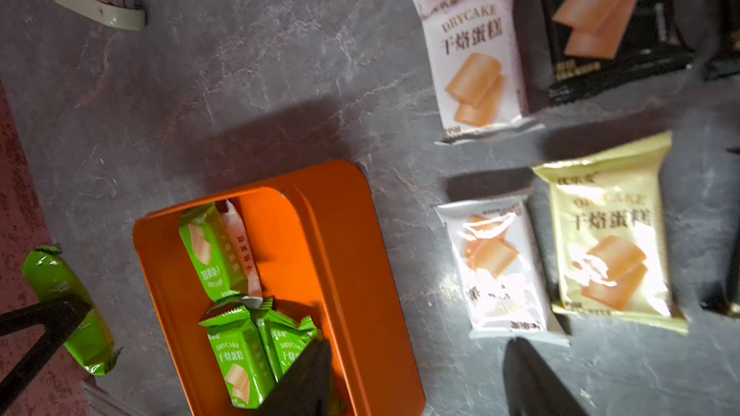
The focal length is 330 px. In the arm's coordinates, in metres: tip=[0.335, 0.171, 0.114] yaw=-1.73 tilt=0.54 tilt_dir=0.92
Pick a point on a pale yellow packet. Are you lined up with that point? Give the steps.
Pale yellow packet: at (605, 185)
Where the gripper would land: (497, 241)
Offset right in the picture: about 0.045 m
Offset up in the picture: about 0.034 m
Picture right, in the arm's axes = (cos(yaw), sin(yaw)) = (cos(-1.73), sin(-1.73)) = (-0.159, -0.987)
Picture up, in the arm's axes = (-sin(yaw), cos(yaw)) = (0.987, -0.159)
Move = offset right * picture right + offset up * picture up = 0.045 * (-0.159, -0.987) + 0.034 * (0.987, -0.159) = (0.026, -0.050) m
Target = tip + move = (0.335, 0.171) + (0.026, -0.050) = (0.361, 0.121) m
Length of the move = sqrt(0.026^2 + (-0.050)^2) = 0.056 m
Lined up (within 0.02 m)? 0.056 >= 0.02, so no
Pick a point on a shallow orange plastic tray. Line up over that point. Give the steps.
Shallow orange plastic tray: at (308, 212)
Where the gripper would land: (497, 241)
Offset right in the picture: about -0.094 m
Offset up in the picture: about 0.011 m
Picture right, in the arm's axes = (cos(yaw), sin(yaw)) = (cos(-1.73), sin(-1.73)) = (-0.159, -0.987)
Picture up, in the arm's axes = (-sin(yaw), cos(yaw)) = (0.987, -0.159)
Move = offset right * picture right + offset up * picture up = -0.094 * (-0.159, -0.987) + 0.011 * (0.987, -0.159) = (0.026, 0.091) m
Target = tip + move = (0.335, 0.171) + (0.026, 0.091) = (0.361, 0.262) m
Length of the move = sqrt(0.026^2 + 0.091^2) = 0.095 m
Lined up already (within 0.02 m)? 0.095 >= 0.02, so no
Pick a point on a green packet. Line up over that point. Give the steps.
Green packet: at (202, 229)
Where the gripper would land: (497, 241)
Offset right in the picture: about -0.223 m
Offset up in the picture: about -0.028 m, ignoring height (the point only appears above the landing spot because of the viewpoint)
Picture right, in the arm's axes = (cos(yaw), sin(yaw)) = (cos(-1.73), sin(-1.73)) = (-0.159, -0.987)
Picture up, in the arm's axes = (-sin(yaw), cos(yaw)) = (0.987, -0.159)
Move = offset right * picture right + offset up * picture up = -0.223 * (-0.159, -0.987) + (-0.028) * (0.987, -0.159) = (0.008, 0.225) m
Target = tip + move = (0.335, 0.171) + (0.008, 0.225) = (0.343, 0.396) m
Length of the move = sqrt(0.008^2 + 0.225^2) = 0.225 m
Lined up already (within 0.02 m)? 0.225 >= 0.02, so no
